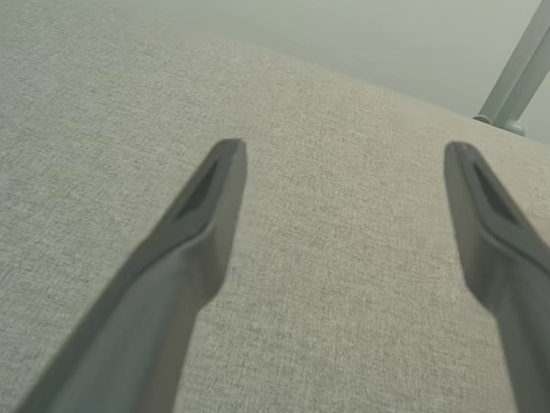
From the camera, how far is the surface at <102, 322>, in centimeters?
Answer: approx. 7.0 centimeters
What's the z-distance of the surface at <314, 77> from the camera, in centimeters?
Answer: approx. 43.3 centimeters
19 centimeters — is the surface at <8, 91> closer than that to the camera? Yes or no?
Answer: no
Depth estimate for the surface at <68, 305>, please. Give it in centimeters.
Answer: approx. 22.3 centimeters
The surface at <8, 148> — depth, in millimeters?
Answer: approx. 276 millimeters
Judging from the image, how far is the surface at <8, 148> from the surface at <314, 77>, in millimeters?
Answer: approx. 252 millimeters
